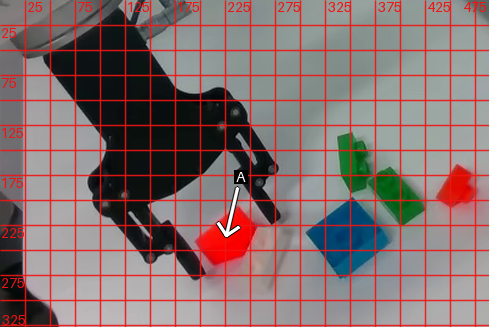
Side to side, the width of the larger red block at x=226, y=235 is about three centimetres.
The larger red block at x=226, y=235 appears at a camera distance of forty-one centimetres.
